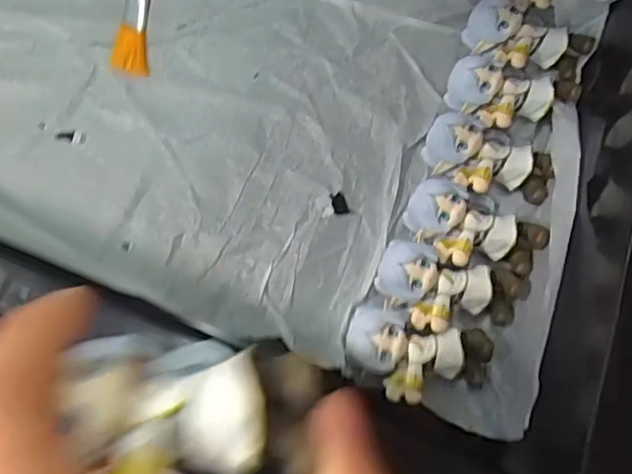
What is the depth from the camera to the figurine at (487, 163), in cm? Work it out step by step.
Opposite edges: (428, 132), (547, 194)
Real span parallel to the image plane ≈ 6.8 cm
Span in pixels = √((547 - 428)² + (194 - 132)²) = 134 px
Focal length ≈ 580 px
Depth = focal length × real span / span in pixels = 580 × 6.8 / 134 = 29.4 cm
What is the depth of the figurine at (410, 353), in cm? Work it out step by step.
Opposite edges: (344, 337), (486, 372)
Real span parallel to the image plane ≈ 6.6 cm
Span in pixels = √((486 - 344)² + (372 - 337)²) = 146 px
Depth = focal length × real span / span in pixels = 580 × 6.6 / 146 = 26.2 cm
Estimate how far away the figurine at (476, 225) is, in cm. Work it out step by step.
Opposite edges: (416, 187), (542, 248)
Real span parallel to the image plane ≈ 6.8 cm
Span in pixels = √((542 - 416)² + (248 - 187)²) = 140 px
Depth = focal length × real span / span in pixels = 580 × 6.8 / 140 = 28.2 cm
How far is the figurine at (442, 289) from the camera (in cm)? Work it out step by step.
Opposite edges: (374, 278), (513, 314)
Real span parallel to the image plane ≈ 6.7 cm
Span in pixels = √((513 - 374)² + (314 - 278)²) = 144 px
Depth = focal length × real span / span in pixels = 580 × 6.7 / 144 = 27.0 cm
